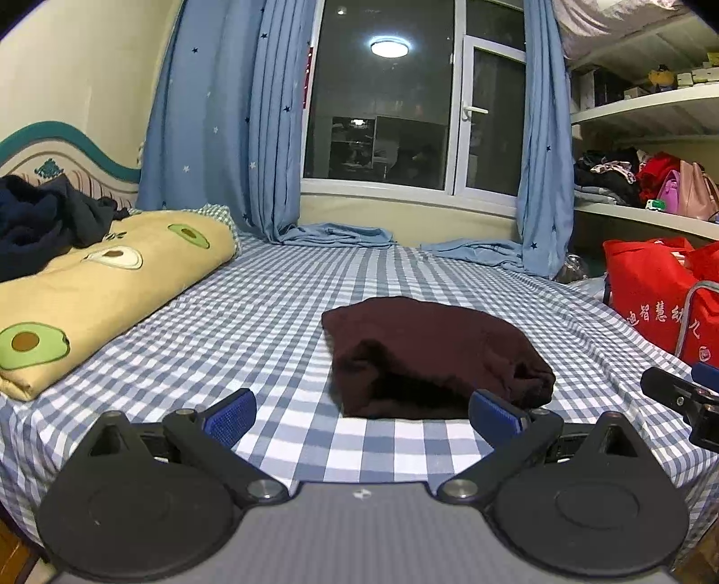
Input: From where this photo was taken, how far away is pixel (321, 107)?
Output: 1.58 m
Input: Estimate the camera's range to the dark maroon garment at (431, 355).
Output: 0.36 m
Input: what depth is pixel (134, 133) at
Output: 1.28 m
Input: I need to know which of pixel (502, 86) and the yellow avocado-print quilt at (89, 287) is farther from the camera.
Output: pixel (502, 86)
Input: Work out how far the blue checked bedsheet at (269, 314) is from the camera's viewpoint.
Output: 0.65 m
